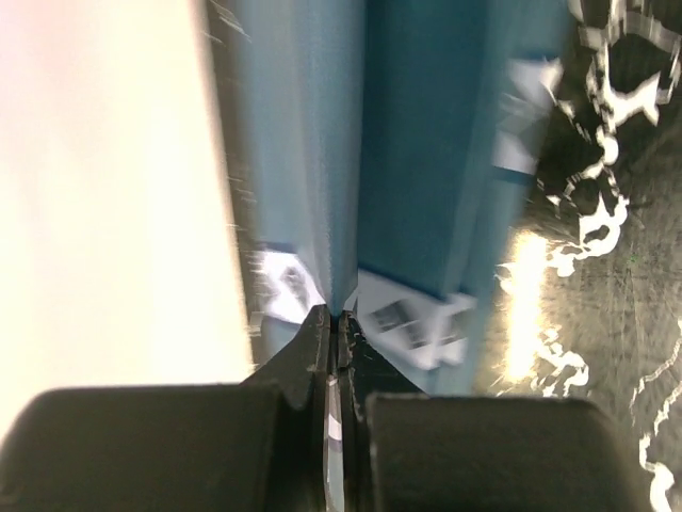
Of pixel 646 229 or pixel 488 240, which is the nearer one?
pixel 646 229

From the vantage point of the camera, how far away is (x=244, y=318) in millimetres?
355

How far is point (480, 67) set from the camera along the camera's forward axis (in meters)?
0.181

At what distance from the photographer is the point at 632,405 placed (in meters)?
0.194

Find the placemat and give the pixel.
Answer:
(416, 140)

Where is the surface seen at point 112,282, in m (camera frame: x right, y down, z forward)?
(-0.176, 0.017, 0.315)

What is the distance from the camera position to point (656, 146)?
0.521ft

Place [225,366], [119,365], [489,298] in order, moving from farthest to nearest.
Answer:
[225,366] > [119,365] > [489,298]

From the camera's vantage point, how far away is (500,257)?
209 millimetres

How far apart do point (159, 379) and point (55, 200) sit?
17.2 cm

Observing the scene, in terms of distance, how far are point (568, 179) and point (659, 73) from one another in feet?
0.157

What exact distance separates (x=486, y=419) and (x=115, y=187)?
33.1cm

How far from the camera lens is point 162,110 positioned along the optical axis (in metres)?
0.321

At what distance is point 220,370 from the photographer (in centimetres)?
40.6

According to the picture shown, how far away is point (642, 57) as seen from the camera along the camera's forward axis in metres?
0.153

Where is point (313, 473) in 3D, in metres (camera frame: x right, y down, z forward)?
(-0.004, 0.032, 0.062)

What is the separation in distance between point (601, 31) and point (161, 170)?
299mm

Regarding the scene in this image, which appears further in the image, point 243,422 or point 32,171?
point 32,171
